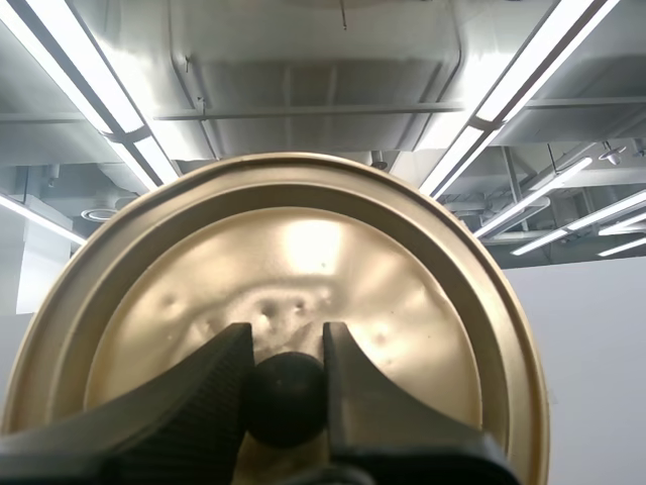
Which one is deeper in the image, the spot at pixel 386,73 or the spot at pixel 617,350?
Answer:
The spot at pixel 386,73
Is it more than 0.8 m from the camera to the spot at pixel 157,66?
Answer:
Yes
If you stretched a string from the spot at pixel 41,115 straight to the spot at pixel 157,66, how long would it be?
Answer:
~0.76 m
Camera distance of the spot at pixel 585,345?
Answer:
~0.49 m
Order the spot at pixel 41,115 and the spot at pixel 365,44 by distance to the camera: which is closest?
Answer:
The spot at pixel 365,44
